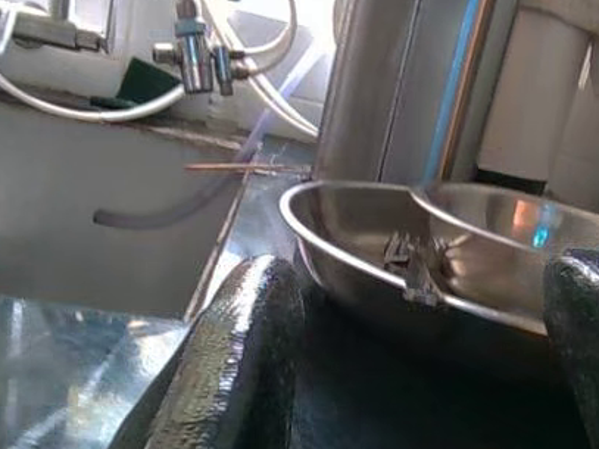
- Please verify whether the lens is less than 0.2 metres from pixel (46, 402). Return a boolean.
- true
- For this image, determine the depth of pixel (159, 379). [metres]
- Looks like 0.069 metres.
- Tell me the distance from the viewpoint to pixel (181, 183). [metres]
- Maybe 0.598 metres.
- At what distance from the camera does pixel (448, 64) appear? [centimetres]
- The camera is 35.8 centimetres from pixel (448, 64).
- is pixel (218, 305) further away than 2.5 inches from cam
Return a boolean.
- true
